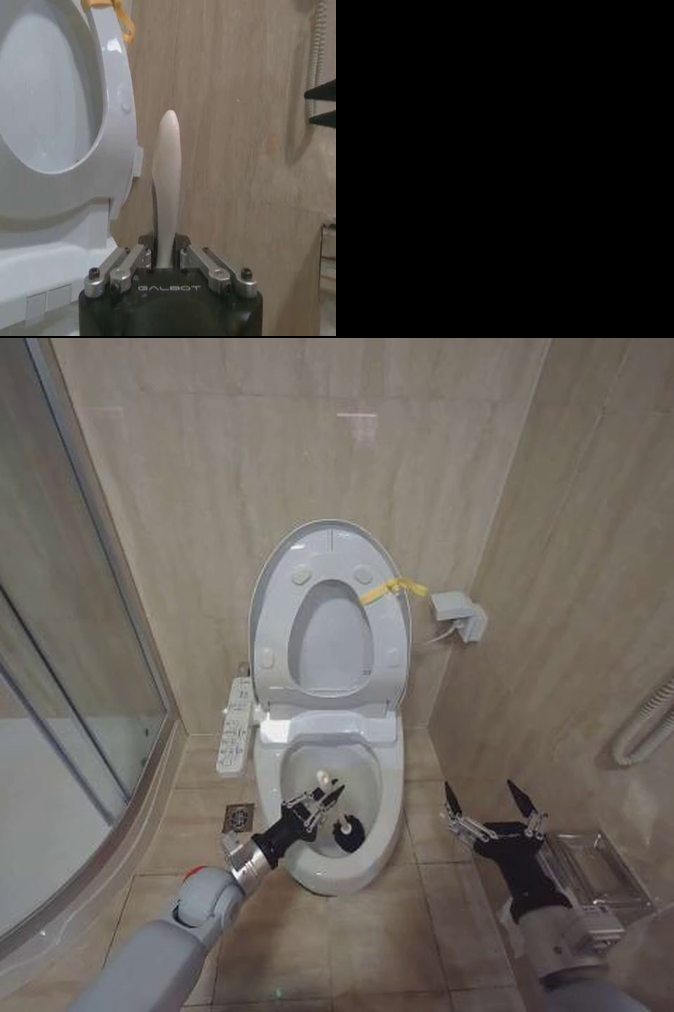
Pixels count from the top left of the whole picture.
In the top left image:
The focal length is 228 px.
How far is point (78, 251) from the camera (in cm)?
45.1
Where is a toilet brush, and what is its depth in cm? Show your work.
Position in the image: (166, 183)
Endpoints: (154, 188), (180, 189)
Size in the image = √((180 - 154)² + (189 - 188)²) = 26 px
Actual size ≈ 2.0 cm
Depth = focal length · actual size / size in the image = 228 · 2.0 / 26 = 17.5 cm
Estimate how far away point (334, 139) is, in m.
0.53
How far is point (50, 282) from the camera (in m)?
0.38
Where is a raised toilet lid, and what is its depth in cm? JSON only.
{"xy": [112, 90], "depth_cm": 46.2}
